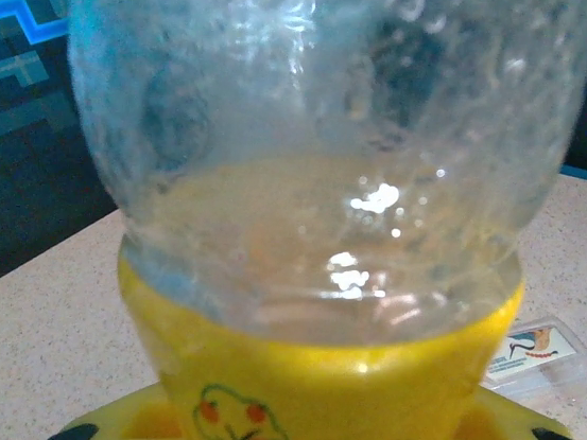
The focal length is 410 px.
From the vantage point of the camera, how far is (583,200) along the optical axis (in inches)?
20.84

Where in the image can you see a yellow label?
[326, 391]

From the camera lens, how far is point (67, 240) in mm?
600

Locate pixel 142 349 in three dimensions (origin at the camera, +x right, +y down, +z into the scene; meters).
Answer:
(-0.157, 0.135, 0.430)

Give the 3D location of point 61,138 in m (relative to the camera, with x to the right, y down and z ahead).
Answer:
(-0.308, -0.108, 0.555)

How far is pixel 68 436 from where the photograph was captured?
0.061 metres

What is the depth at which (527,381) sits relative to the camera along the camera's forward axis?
11.89 inches

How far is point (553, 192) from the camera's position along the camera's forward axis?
0.550 metres

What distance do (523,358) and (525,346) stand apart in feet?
0.037

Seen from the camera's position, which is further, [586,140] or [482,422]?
[586,140]

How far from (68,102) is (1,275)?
245mm

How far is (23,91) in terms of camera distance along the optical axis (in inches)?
19.98

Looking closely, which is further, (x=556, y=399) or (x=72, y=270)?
(x=72, y=270)

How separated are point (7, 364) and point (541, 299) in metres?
0.565

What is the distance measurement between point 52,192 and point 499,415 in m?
0.623

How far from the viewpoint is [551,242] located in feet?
1.570

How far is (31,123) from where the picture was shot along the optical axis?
1.717 feet

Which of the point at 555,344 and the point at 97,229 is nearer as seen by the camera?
the point at 555,344
